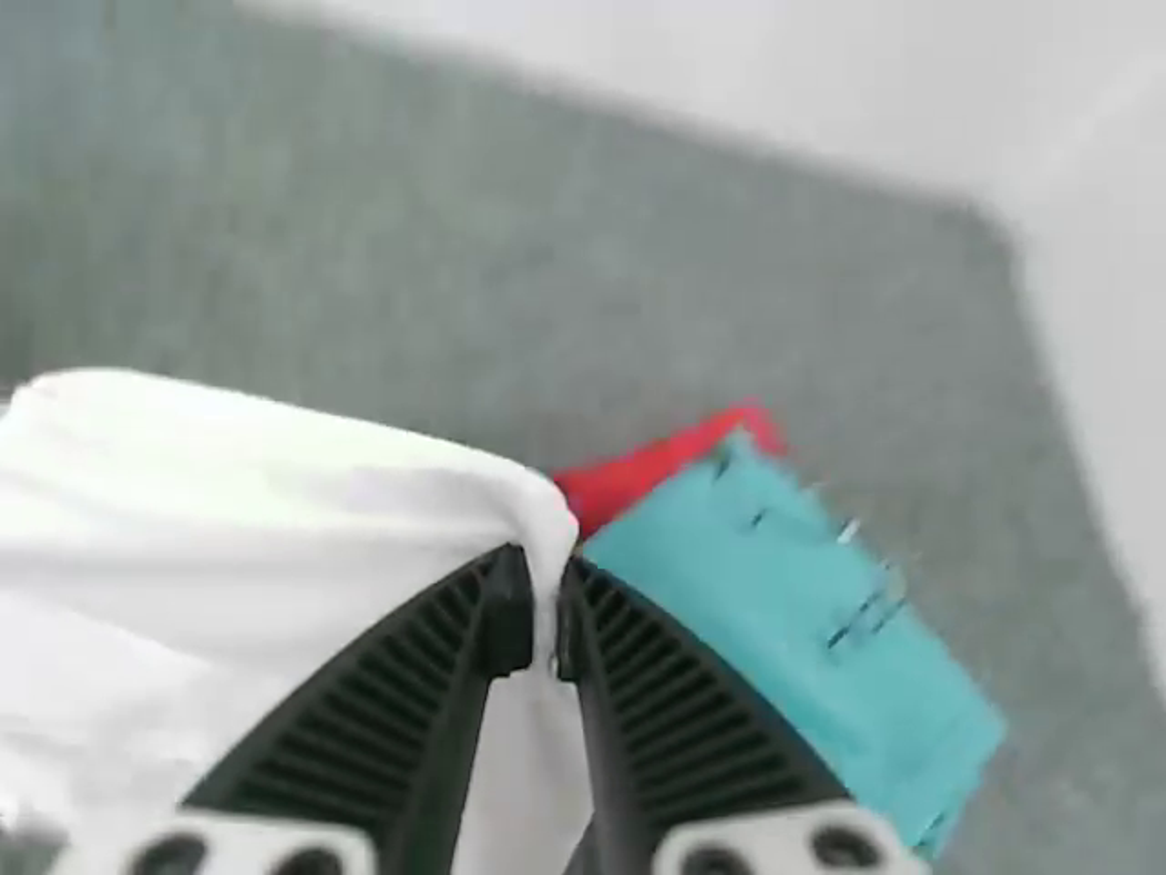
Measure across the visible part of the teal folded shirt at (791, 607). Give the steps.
True span ≈ 16.9 cm
Edge pixels: (657, 487), (979, 776)
Span in the image = √((979 − 657)² + (776 − 487)²) = 433 px
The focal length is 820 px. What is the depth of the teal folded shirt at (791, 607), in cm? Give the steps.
Depth = focal length × true span ÷ span in the image = 820 × 16.9 ÷ 433 = 32.0 cm
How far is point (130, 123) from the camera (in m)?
0.391
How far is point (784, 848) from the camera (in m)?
0.072
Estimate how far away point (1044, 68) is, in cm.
51.2
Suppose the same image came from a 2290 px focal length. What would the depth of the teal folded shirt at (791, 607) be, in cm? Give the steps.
Depth = focal length × true span ÷ span in the image = 2290 × 16.9 ÷ 433 = 89.4 cm
